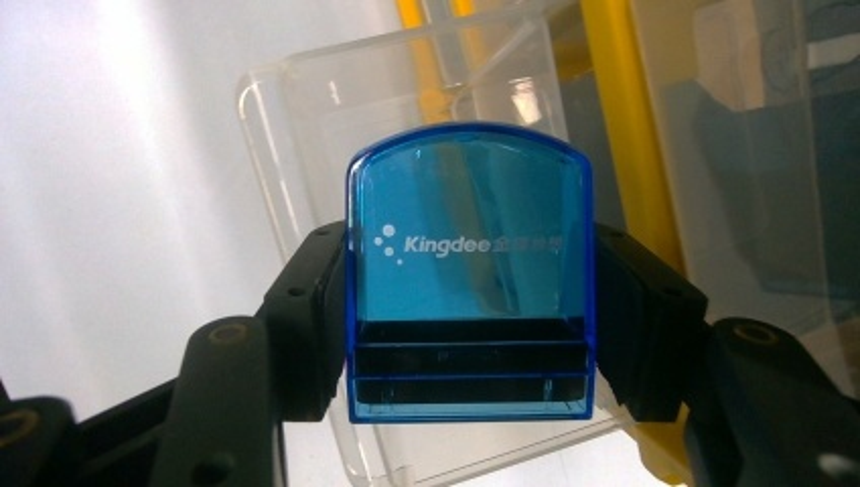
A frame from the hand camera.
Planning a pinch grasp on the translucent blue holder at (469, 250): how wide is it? Roughly 49 mm.
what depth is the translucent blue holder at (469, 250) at 87 mm, roughly.
